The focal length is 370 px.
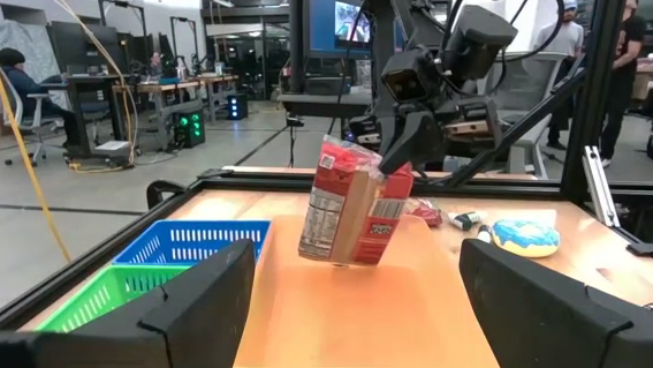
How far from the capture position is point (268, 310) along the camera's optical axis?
38.7cm

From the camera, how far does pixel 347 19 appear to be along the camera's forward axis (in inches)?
44.45

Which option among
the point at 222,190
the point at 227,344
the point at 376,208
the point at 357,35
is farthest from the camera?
the point at 357,35

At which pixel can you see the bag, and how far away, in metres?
[352, 203], 0.371 metres

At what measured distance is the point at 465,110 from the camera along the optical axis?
379 millimetres

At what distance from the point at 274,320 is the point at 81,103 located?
4.274m

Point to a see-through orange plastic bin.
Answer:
(331, 320)

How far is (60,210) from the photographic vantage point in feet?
9.377

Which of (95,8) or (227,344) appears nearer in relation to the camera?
(227,344)

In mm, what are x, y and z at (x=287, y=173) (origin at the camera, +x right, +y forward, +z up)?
(-88, 835, 23)

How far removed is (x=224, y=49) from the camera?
5272 millimetres

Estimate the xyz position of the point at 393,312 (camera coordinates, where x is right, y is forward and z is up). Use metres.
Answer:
(0.070, 0.393, -0.135)

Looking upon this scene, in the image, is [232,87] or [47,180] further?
[232,87]

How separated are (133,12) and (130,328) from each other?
570.5cm

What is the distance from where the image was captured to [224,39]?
522.8 cm

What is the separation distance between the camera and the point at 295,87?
48.62 inches

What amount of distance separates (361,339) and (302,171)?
0.542 metres

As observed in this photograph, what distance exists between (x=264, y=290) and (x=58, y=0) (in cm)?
538.2

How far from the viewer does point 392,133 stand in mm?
410
